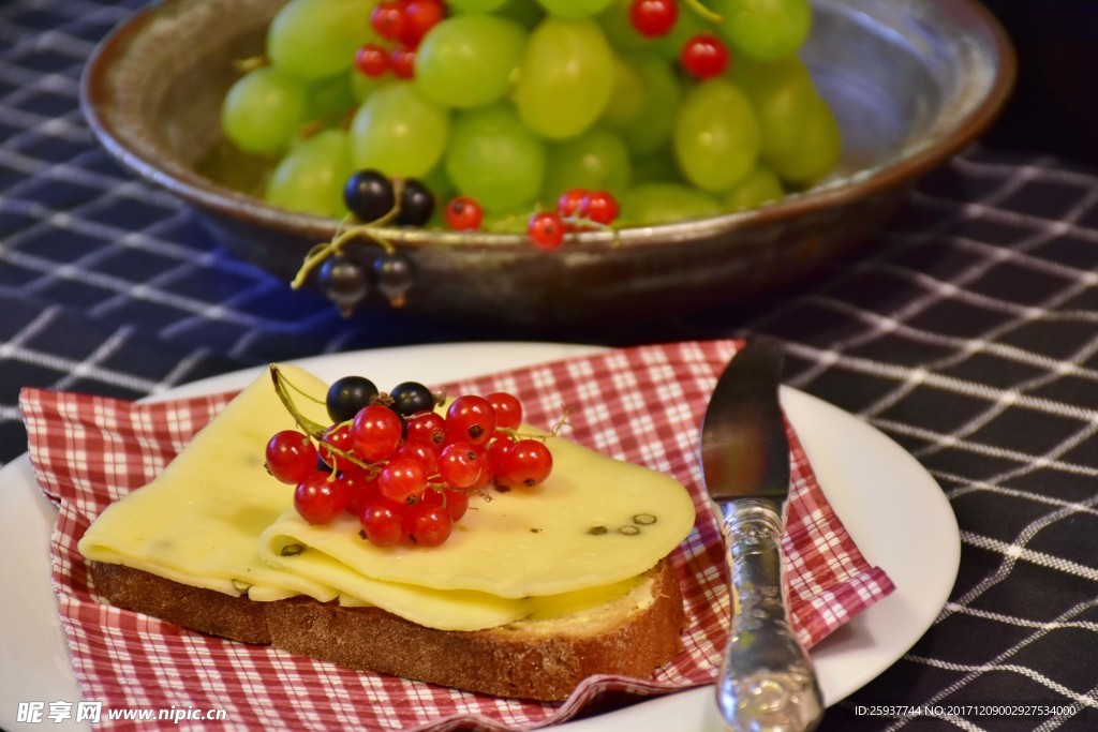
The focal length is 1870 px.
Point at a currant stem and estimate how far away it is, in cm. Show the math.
Pixel: (347, 237)
Endpoints: (290, 282), (400, 208)
Size in pixels = sqrt((400 - 290)**2 + (282 - 208)**2) = 133 px
Real size ~ 3.3 cm
Depth = focal length * real size / size in pixels = 1870 * 3.3 / 133 = 46.4 cm
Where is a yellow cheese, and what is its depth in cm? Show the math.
Pixel: (404, 582)
Endpoints: (101, 516), (672, 547)
Size in pixels = sqrt((672 - 101)**2 + (547 - 516)**2) = 572 px
Real size ~ 12.0 cm
Depth = focal length * real size / size in pixels = 1870 * 12.0 / 572 = 39.2 cm
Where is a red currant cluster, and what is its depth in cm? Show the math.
Pixel: (402, 459)
Endpoints: (266, 461), (551, 454)
Size in pixels = sqrt((551 - 266)**2 + (461 - 454)**2) = 285 px
Real size ~ 6.0 cm
Depth = focal length * real size / size in pixels = 1870 * 6.0 / 285 = 39.4 cm
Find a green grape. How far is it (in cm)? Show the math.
Pixel: (790, 119)
Endpoints: (763, 62), (819, 176)
Size in pixels = sqrt((819 - 763)**2 + (176 - 62)**2) = 127 px
Real size ~ 3.6 cm
Depth = focal length * real size / size in pixels = 1870 * 3.6 / 127 = 53.0 cm
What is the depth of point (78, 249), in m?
0.60
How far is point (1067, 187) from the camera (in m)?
0.60
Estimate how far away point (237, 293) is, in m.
0.57
